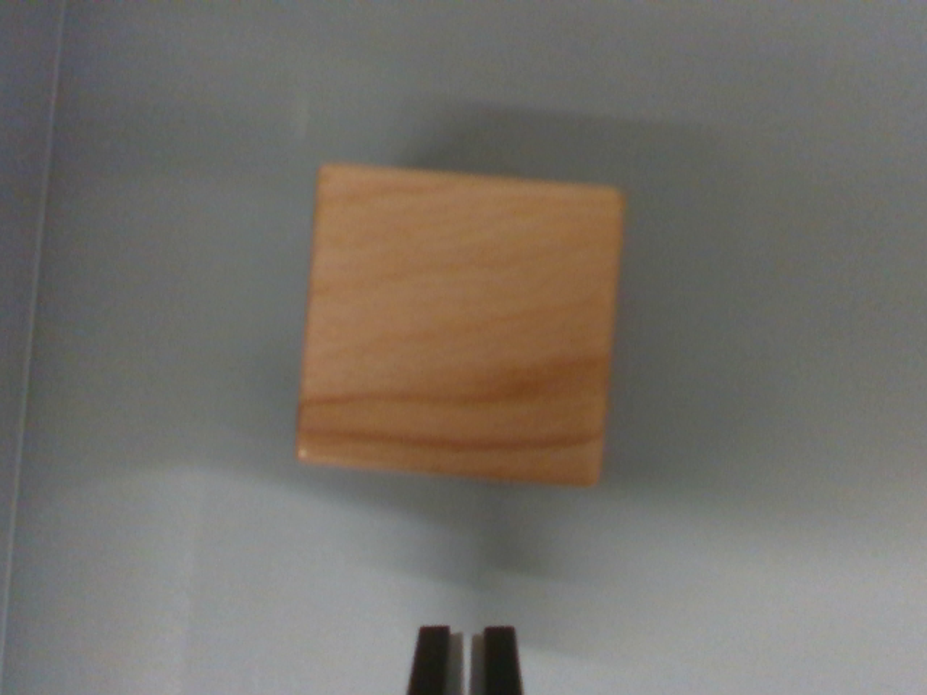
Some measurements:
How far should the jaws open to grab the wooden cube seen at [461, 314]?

Approximately 4.3 centimeters.

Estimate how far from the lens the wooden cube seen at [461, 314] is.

Around 12.5 centimeters.

